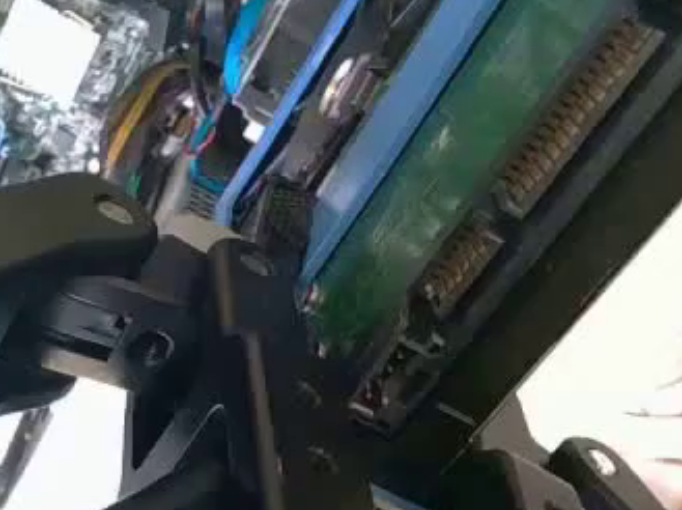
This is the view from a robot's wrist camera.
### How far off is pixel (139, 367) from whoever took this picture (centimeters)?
approximately 10.6 centimeters

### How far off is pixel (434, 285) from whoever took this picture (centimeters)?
approximately 10.6 centimeters

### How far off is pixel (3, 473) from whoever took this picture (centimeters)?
approximately 44.7 centimeters

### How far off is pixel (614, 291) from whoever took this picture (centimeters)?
approximately 53.5 centimeters

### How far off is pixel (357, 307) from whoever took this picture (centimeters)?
approximately 11.7 centimeters

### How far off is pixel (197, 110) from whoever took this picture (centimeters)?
approximately 36.2 centimeters

